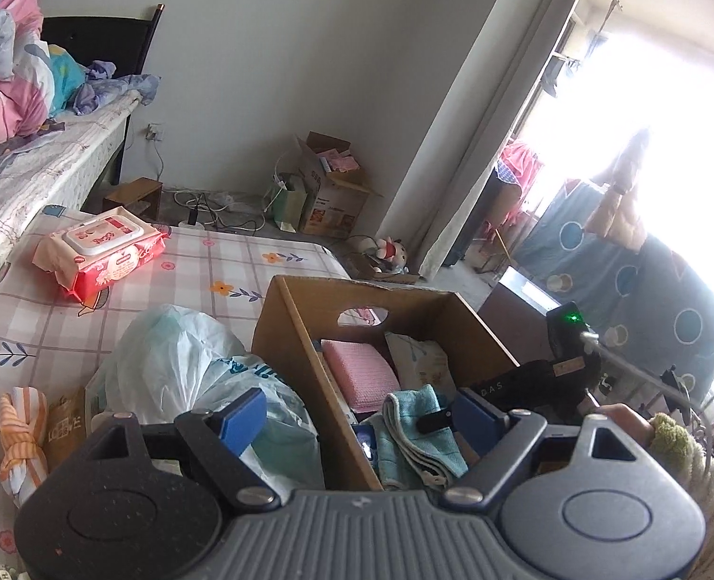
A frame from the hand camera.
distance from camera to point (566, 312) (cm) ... 30
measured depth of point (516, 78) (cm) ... 142
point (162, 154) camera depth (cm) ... 162
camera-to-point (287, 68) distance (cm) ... 161
